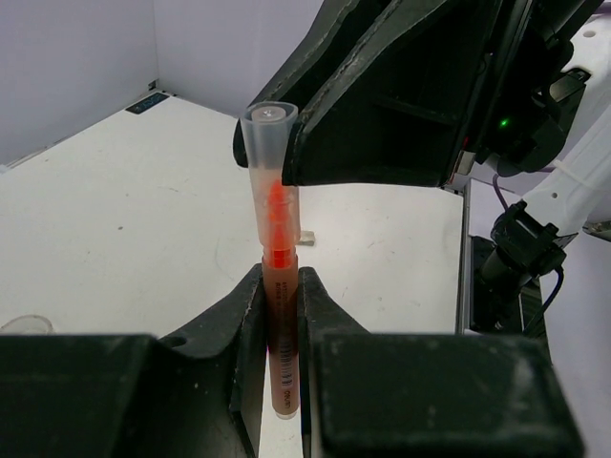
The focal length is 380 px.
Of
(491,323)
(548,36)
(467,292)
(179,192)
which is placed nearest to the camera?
(548,36)

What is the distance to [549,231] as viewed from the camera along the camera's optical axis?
447 millimetres

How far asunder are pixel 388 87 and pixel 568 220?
1.442ft

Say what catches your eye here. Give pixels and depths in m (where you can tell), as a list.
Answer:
- orange highlighter (279, 286): 0.115 m
- clear cap (266, 143)

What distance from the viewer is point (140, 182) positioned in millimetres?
604

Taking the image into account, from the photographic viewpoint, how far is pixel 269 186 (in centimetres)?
9.7

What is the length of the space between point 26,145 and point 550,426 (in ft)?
2.582

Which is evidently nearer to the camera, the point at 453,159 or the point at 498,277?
the point at 453,159

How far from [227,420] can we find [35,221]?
0.565m

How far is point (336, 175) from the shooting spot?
0.103m

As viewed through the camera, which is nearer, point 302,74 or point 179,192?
point 302,74

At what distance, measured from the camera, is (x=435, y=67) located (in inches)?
4.93

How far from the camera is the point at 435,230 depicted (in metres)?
0.646

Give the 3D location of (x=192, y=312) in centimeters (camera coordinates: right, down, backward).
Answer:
(-12.8, 9.6, -45.2)

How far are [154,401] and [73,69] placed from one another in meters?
0.790

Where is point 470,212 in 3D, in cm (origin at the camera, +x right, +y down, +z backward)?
(32.0, -3.8, -69.5)

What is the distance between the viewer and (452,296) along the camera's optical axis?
1.785 ft

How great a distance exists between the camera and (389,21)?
104mm
